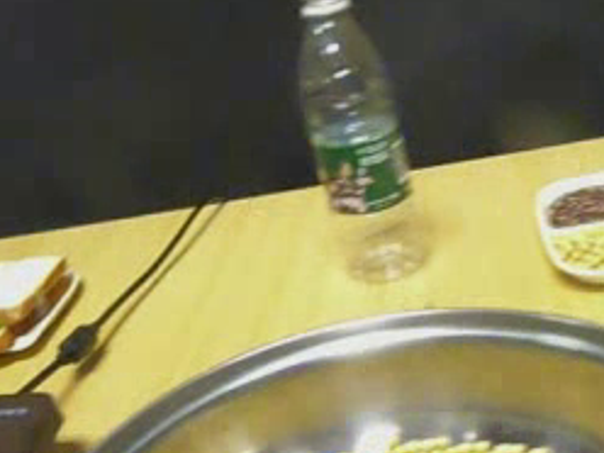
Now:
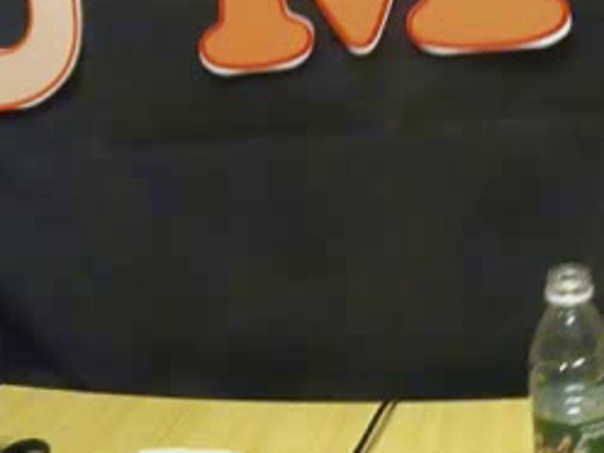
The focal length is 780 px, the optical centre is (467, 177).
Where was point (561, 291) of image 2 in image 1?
[317, 3]
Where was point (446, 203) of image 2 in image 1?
out of view
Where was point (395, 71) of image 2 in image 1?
out of view
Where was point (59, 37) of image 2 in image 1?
out of view
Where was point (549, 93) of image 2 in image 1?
out of view
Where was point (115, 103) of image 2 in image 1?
out of view
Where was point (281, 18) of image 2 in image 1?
out of view
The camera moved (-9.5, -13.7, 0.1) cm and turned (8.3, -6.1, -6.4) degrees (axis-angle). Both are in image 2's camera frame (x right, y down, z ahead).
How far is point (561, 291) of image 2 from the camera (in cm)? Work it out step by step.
In image 1: (317, 3)
Lens distortion: too large to triangulate
Estimated depth ≈ 49.2 cm
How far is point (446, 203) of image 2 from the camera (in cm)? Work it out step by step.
In image 1: out of view, so can't triangulate
Estimated depth ≈ 75.6 cm
